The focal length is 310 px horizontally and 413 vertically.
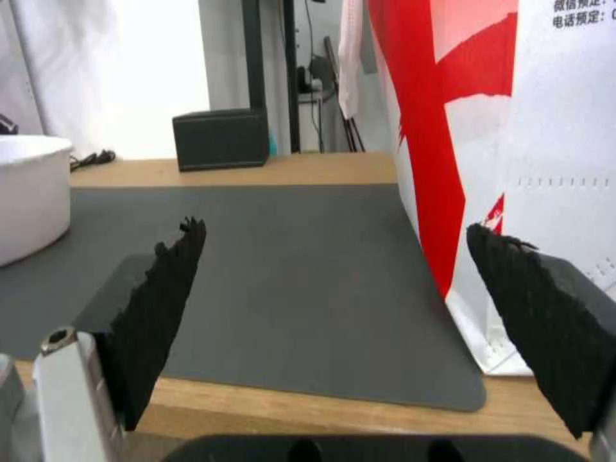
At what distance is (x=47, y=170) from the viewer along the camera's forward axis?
1.358 feet

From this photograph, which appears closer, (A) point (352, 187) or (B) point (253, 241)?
(B) point (253, 241)

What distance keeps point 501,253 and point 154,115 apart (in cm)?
96.0

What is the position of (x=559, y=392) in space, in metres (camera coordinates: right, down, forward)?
(0.069, 0.033, 0.085)

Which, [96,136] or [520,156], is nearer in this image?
[520,156]

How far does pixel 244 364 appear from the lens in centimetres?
23.8

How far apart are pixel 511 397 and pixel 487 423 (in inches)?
1.02

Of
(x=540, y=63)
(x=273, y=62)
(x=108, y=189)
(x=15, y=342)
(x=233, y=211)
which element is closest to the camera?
(x=540, y=63)

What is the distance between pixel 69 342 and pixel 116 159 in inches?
40.26

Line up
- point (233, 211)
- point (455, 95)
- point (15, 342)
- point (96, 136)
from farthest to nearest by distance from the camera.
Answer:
point (96, 136), point (233, 211), point (15, 342), point (455, 95)

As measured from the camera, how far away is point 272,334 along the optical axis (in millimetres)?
263

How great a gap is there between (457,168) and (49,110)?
1.166m

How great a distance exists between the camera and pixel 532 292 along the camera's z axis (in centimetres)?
9.2

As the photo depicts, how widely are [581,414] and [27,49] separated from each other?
127.0 centimetres

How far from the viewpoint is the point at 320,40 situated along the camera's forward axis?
102.95 inches

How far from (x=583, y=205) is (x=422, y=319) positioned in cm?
12.6

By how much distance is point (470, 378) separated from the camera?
0.214 m

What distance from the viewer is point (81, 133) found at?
36.80 inches

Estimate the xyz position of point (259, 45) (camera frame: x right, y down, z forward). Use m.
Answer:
(-0.145, -0.409, 0.916)

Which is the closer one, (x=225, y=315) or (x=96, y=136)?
(x=225, y=315)

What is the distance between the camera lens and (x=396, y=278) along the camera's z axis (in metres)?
0.318

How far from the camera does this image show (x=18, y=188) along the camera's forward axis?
1.255 feet

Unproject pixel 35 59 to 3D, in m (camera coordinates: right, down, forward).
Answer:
(-0.791, -0.371, 0.899)
